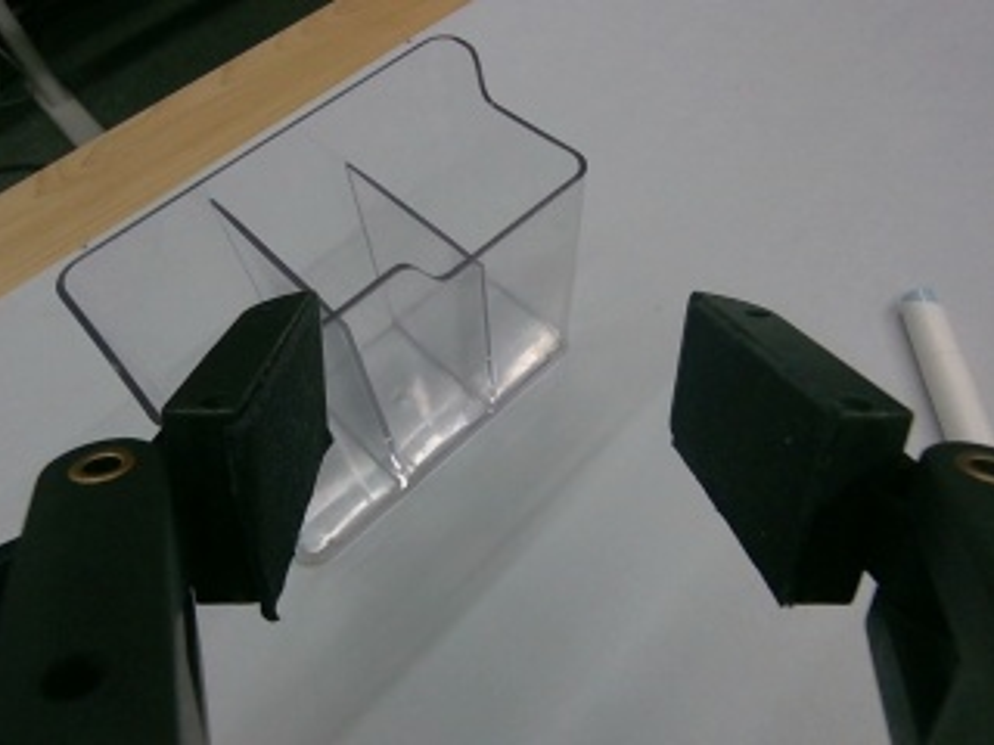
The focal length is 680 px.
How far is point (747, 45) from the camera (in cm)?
34.6
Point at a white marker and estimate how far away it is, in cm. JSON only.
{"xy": [964, 420], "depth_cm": 21.6}
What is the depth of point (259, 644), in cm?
21.0
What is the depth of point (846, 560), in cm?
7.9
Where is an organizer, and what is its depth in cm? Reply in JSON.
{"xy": [402, 206], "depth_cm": 19.7}
